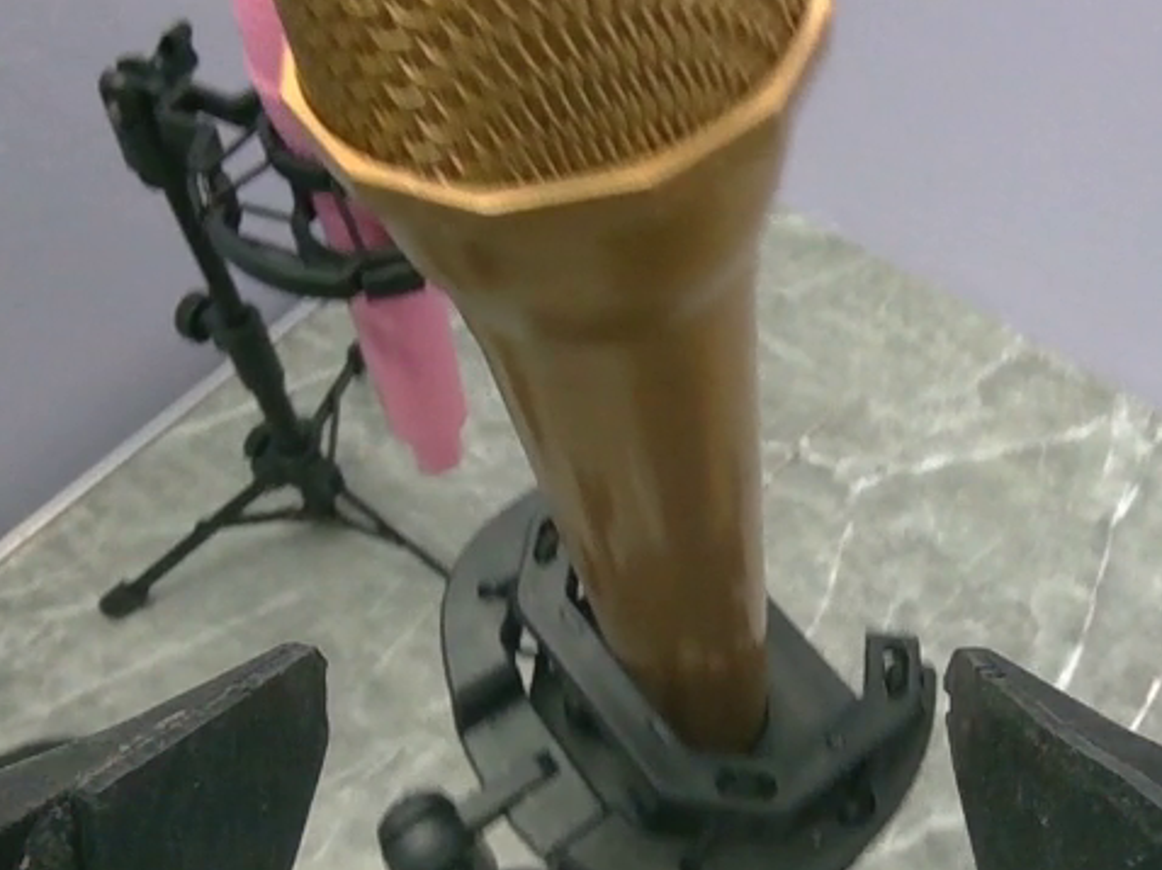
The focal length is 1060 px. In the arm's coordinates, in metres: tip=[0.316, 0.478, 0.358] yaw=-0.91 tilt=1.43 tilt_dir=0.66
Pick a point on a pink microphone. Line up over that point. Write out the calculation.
Pink microphone: pixel (404, 324)
Where the gripper would land: (636, 786)
Error right in the picture ≈ -0.086 m
Error up in the picture ≈ 0.188 m
Picture right, in the arm's axes = (cos(yaw), sin(yaw)) = (cos(-0.91), sin(-0.91)) = (0.614, -0.790)
Picture up, in the arm's axes = (-sin(yaw), cos(yaw)) = (0.790, 0.614)
Move = error right × picture right + error up × picture up = -0.086 × (0.614, -0.790) + 0.188 × (0.790, 0.614) = (0.096, 0.183) m
New position = tip + move = (0.316, 0.478) + (0.096, 0.183) = (0.412, 0.661) m
Distance to move = √(0.096² + 0.183²) = 0.207 m
Lined up before the move (within 0.02 m)? 0.207 ≥ 0.02, so no
